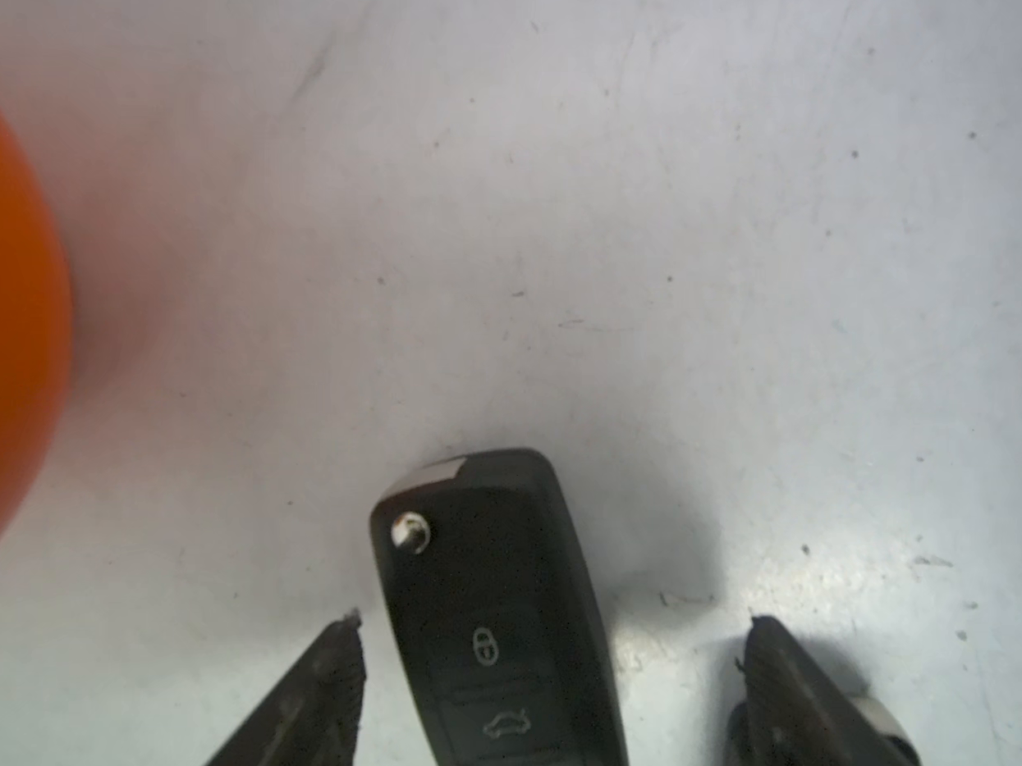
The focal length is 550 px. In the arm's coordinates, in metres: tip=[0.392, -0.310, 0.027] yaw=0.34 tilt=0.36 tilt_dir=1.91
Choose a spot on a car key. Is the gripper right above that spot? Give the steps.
Car key: pixel (491, 602)
Going straight down, the gripper lands at: (538, 639)
Offset right in the image ≈ -0.007 m
Offset up in the image ≈ 0.009 m
Image right, in the arm's axes = (cos(yaw), sin(yaw)) = (cos(0.34), sin(0.34)) = (0.943, 0.333)
Image up, in the arm's axes = (-sin(yaw), cos(yaw)) = (-0.333, 0.943)
Move = offset right × image right + offset up × image up = -0.007 × (0.943, 0.333) + 0.009 × (-0.333, 0.943) = (-0.010, 0.006) m
New position = tip + move = (0.392, -0.310) + (-0.010, 0.006) = (0.382, -0.304) m
Length of the move = √((-0.010)² + 0.006²) = 0.012 m
Lined up (within 0.02 m)? 0.012 < 0.02, so yes
